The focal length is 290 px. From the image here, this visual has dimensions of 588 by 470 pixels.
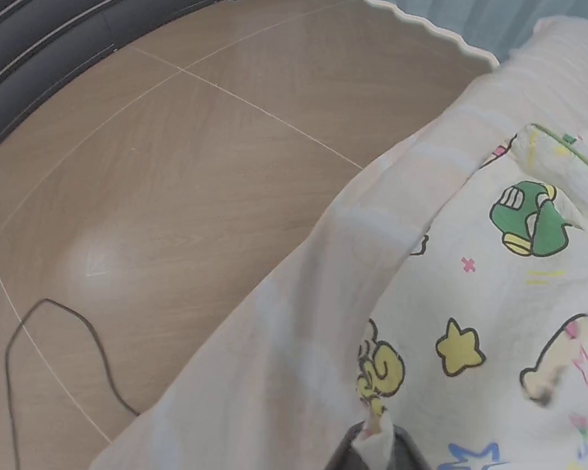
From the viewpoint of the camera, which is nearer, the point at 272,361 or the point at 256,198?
the point at 272,361

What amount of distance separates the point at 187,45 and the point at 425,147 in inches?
47.48

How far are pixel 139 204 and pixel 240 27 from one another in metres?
0.90

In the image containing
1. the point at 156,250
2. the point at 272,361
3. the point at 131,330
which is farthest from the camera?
the point at 156,250

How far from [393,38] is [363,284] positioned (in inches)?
53.11

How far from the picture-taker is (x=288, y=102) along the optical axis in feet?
2.75

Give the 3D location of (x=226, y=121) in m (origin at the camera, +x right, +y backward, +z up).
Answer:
(-0.192, -0.803, 0.312)

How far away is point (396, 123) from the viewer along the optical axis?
80.1 cm

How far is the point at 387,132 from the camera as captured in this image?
0.78 m

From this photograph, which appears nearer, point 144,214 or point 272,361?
point 272,361

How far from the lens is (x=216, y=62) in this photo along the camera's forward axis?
0.97m

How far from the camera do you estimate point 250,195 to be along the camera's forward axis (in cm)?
67.5

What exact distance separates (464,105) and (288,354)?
248mm

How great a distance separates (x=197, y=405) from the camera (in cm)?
11.7

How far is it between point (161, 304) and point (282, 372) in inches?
20.64

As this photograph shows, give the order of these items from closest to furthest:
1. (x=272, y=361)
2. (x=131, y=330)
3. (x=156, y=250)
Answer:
(x=272, y=361)
(x=131, y=330)
(x=156, y=250)

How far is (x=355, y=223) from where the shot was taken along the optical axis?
0.15 meters

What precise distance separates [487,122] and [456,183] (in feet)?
0.29

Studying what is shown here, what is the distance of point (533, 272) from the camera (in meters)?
0.10

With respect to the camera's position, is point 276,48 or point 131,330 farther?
point 276,48

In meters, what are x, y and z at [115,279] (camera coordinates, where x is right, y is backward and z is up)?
(-0.386, -0.593, -0.082)

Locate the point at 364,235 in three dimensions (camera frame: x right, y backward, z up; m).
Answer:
(0.036, -0.145, 0.000)

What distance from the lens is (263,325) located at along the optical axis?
0.429ft
